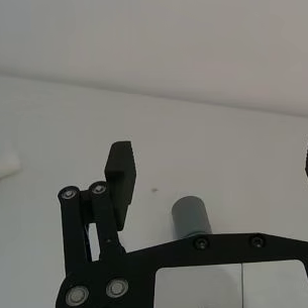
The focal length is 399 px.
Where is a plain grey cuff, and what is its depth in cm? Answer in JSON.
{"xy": [190, 217], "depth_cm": 29.1}
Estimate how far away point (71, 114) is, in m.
0.447
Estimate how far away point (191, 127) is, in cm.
42.7
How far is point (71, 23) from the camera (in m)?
0.476
